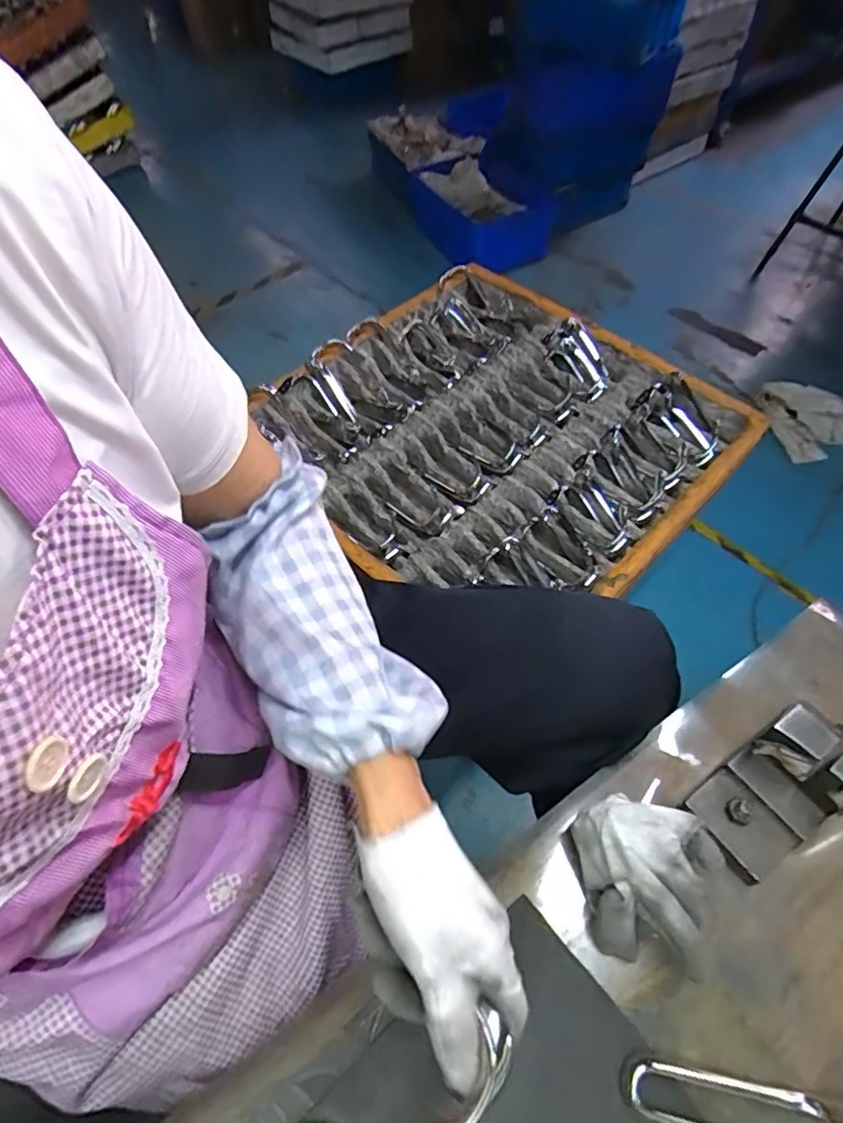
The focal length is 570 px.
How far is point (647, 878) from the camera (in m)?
0.329
